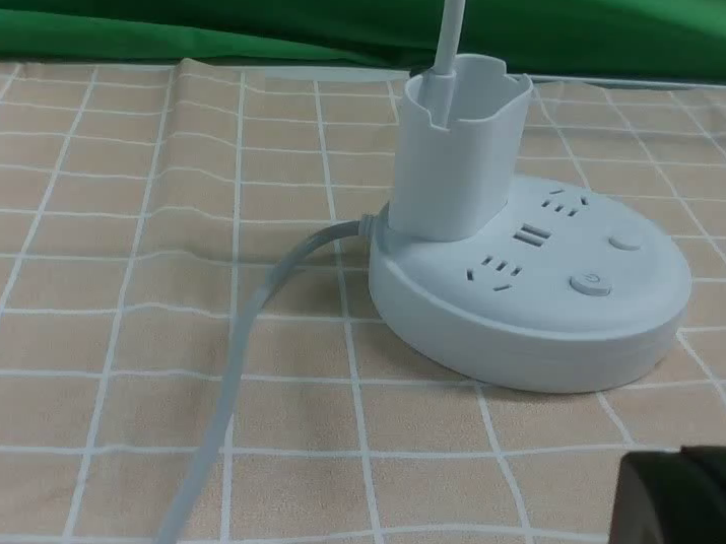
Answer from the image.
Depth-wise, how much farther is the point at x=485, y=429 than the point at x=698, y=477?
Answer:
The gap is 230 millimetres.
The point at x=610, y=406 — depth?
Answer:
354 millimetres, roughly.
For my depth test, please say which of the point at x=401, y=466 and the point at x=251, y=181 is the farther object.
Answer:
The point at x=251, y=181 is further away.
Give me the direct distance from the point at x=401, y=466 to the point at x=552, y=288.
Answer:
Roughly 95 millimetres.
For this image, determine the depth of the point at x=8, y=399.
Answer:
It's roughly 326 millimetres from the lens.
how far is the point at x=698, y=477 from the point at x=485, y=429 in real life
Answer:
It comes to 232 millimetres.
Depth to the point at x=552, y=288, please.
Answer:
359 millimetres, roughly.
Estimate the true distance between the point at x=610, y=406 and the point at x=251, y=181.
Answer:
Estimated: 217 millimetres.
